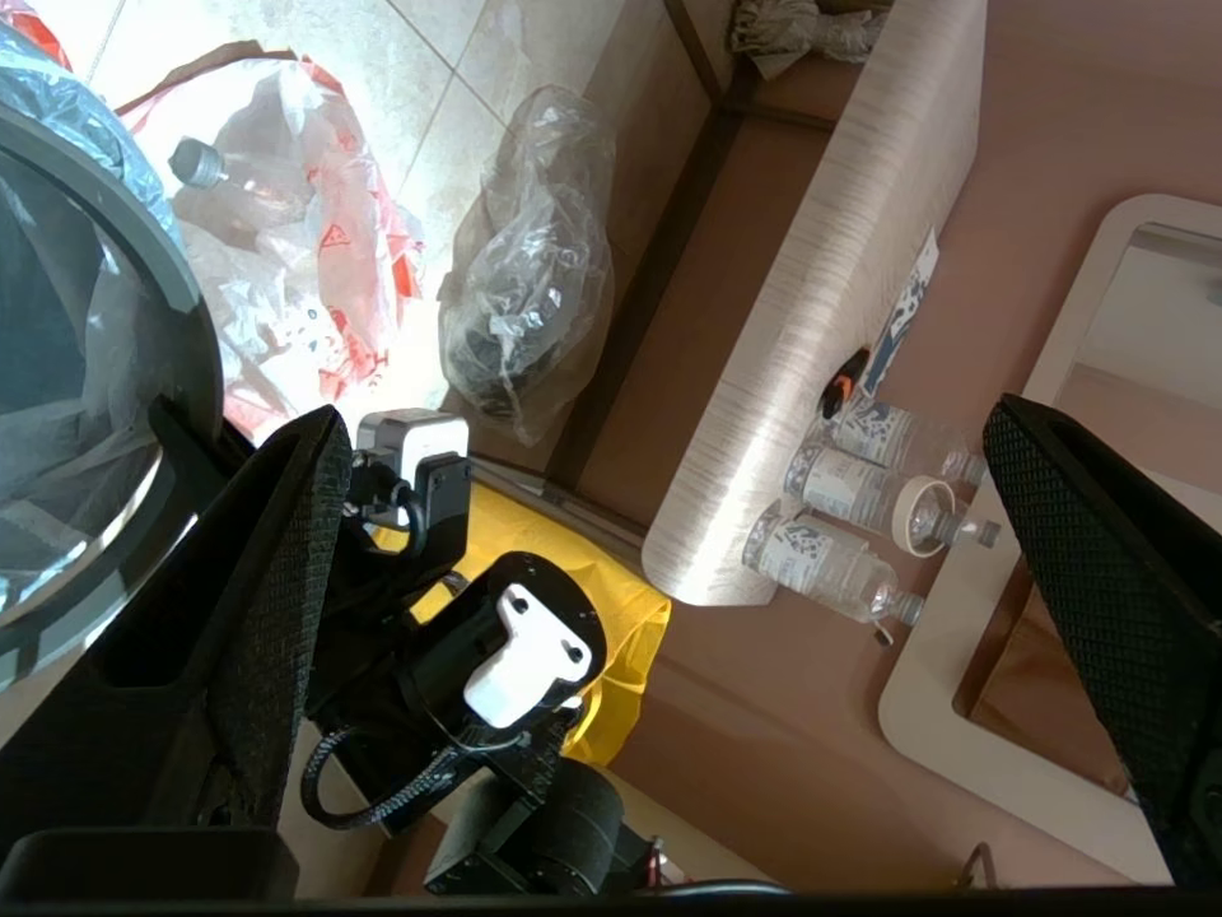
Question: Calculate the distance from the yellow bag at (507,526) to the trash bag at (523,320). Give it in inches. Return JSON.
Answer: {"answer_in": 8.4}

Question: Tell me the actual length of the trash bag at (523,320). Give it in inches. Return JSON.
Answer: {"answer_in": 14.5}

